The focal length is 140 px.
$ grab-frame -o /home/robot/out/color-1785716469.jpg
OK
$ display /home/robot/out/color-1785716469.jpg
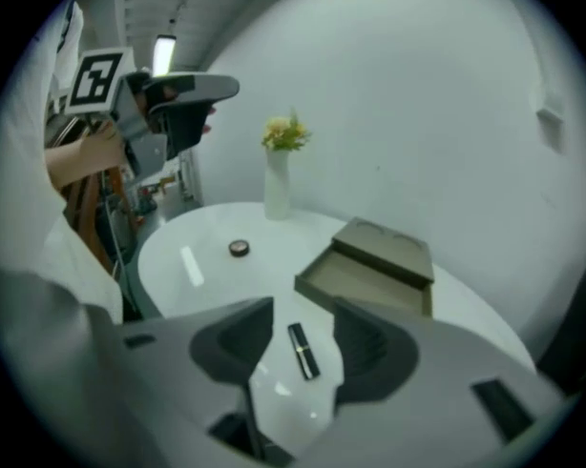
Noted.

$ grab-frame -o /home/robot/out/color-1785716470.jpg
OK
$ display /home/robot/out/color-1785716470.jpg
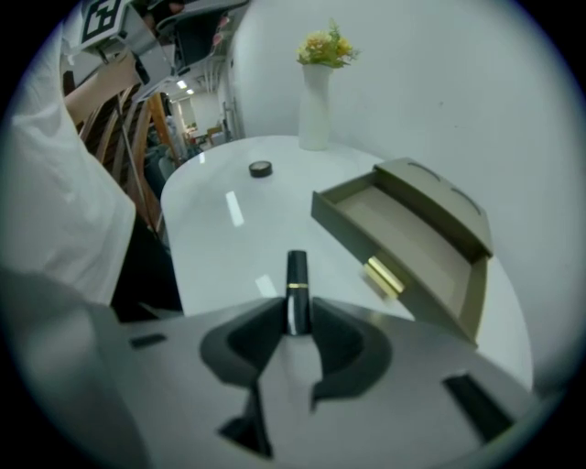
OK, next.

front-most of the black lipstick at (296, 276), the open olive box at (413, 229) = the black lipstick
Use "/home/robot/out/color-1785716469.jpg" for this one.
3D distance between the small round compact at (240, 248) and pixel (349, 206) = 15.8 in
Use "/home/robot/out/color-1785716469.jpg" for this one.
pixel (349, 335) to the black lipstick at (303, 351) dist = 4.2 in
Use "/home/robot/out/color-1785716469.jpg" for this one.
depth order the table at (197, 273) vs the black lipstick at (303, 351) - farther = the table
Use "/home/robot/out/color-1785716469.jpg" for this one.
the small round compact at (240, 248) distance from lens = 12.9 in
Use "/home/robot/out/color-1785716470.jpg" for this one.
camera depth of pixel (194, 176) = 11.7 in
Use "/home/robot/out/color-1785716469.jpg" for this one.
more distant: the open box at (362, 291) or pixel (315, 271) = pixel (315, 271)
